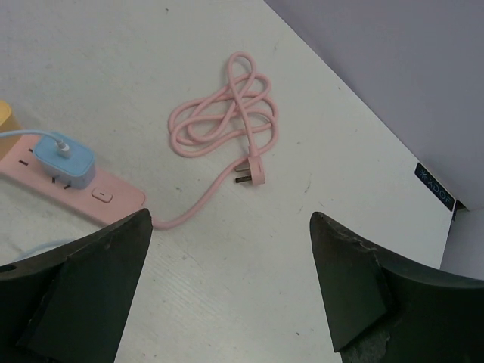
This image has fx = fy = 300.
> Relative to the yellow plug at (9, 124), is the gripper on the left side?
No.
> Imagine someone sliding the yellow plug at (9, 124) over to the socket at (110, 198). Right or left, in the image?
Right.
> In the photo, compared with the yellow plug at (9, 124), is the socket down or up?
Down.
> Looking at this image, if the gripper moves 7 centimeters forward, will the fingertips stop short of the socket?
Yes.
